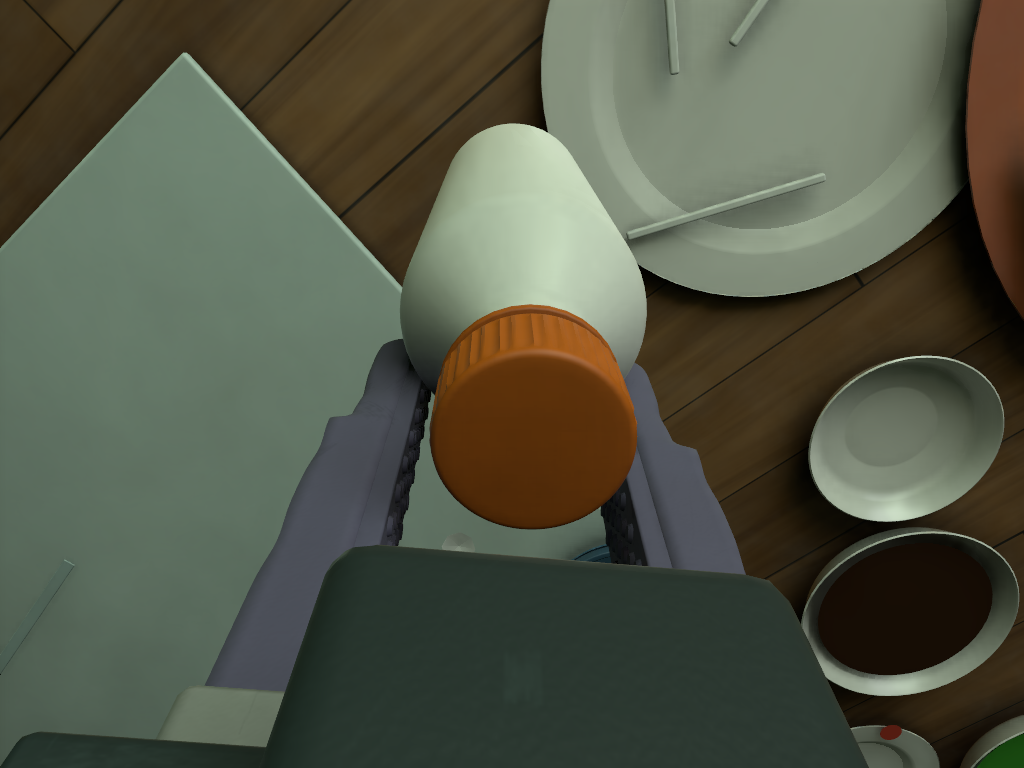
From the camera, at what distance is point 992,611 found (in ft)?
2.483

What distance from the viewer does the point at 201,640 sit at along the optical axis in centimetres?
81.2

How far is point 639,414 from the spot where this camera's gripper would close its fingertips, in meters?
0.037

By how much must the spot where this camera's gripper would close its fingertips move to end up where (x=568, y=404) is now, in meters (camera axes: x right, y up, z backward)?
(0.008, -0.003, 0.072)

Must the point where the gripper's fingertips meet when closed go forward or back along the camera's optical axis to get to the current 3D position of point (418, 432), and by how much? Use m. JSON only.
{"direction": "back", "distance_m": 0.029}

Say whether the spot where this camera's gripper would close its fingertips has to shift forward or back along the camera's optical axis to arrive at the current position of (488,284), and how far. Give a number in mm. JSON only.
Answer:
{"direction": "back", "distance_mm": 44}

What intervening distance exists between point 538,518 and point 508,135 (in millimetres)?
146

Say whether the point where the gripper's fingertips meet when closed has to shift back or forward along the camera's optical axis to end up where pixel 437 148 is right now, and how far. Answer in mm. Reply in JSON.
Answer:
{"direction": "forward", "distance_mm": 435}

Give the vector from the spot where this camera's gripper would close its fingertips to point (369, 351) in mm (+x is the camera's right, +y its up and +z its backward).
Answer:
(-127, 29, -497)

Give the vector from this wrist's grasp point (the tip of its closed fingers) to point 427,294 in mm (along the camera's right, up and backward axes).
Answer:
(-15, 16, 36)

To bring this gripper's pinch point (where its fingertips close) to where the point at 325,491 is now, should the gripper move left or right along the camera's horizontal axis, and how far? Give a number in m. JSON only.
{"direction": "left", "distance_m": 0.027}

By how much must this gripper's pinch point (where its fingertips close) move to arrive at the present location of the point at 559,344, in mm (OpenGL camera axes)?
(6, 5, 72)

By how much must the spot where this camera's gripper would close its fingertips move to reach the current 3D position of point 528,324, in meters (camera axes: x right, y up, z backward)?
(0.003, 0.008, 0.067)

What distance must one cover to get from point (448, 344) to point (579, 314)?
0.076 feet

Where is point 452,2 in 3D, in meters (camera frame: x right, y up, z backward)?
(-0.045, 0.285, -0.559)

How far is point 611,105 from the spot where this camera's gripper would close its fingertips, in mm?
472

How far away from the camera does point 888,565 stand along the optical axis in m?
0.726

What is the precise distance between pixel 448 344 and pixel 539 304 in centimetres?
1.9

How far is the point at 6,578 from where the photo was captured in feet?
2.559

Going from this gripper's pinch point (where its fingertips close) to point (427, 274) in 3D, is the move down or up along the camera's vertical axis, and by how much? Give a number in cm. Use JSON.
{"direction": "up", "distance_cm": 1.9}
